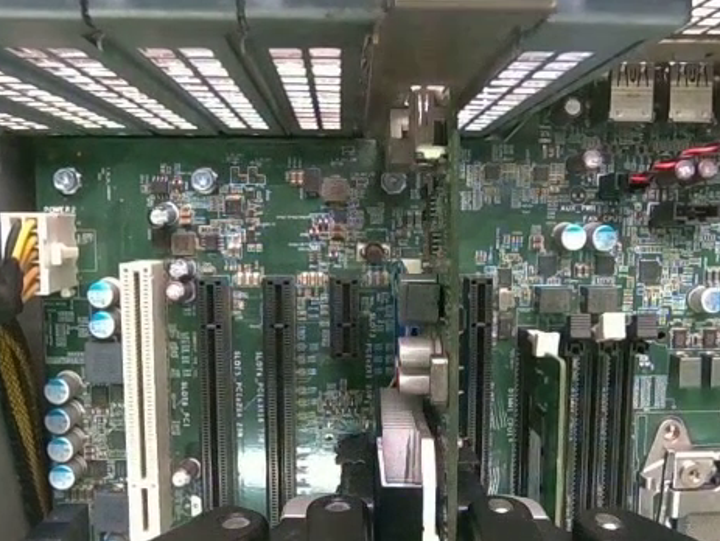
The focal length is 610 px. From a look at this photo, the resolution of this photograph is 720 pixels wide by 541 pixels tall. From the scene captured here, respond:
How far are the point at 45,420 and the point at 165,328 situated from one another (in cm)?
4.5

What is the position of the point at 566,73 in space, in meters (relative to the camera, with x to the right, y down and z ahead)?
(0.038, -0.036, 0.112)

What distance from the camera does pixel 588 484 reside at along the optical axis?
198mm

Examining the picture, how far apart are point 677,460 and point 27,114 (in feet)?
0.708

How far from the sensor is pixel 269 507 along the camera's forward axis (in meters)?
0.196

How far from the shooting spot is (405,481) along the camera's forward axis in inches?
4.64

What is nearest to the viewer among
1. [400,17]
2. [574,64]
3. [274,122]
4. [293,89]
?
[400,17]

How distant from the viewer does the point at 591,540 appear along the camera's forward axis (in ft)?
0.319

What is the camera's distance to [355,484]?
0.122m

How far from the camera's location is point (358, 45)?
0.095 metres

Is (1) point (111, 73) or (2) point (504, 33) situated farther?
(1) point (111, 73)

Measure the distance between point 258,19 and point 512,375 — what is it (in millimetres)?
147

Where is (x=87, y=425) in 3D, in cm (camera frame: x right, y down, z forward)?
(-8.6, 4.9, 19.3)

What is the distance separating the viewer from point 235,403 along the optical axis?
19.5 centimetres

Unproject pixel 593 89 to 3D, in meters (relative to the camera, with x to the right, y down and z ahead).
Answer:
(0.071, -0.055, 0.185)

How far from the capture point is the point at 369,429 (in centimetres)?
19.5

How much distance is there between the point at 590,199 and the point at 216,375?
0.131 metres

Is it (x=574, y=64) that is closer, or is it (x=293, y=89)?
(x=574, y=64)

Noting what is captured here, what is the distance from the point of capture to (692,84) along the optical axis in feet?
0.577

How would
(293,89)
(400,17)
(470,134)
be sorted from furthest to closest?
(470,134), (293,89), (400,17)

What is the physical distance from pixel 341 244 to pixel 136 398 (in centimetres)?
7.7

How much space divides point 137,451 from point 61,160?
3.61 inches
